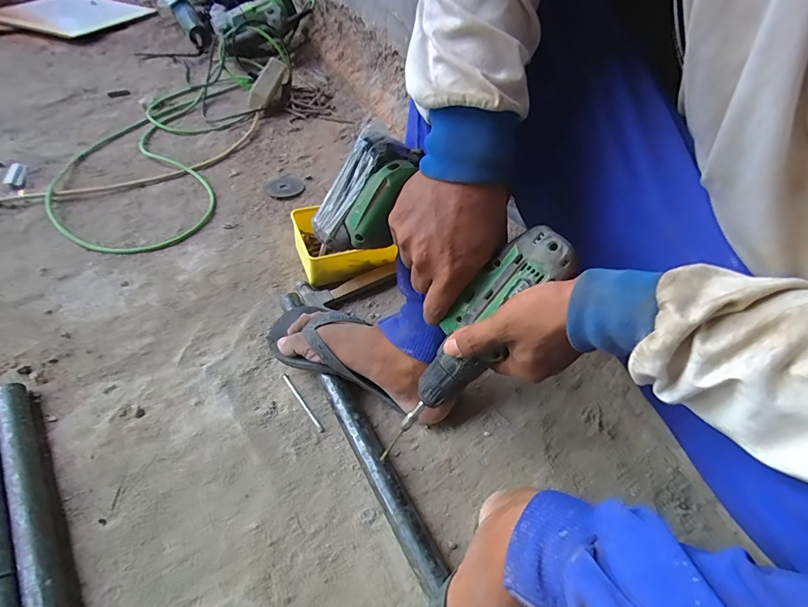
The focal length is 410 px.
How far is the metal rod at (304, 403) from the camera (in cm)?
53.0
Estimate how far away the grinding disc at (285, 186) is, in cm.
80.7
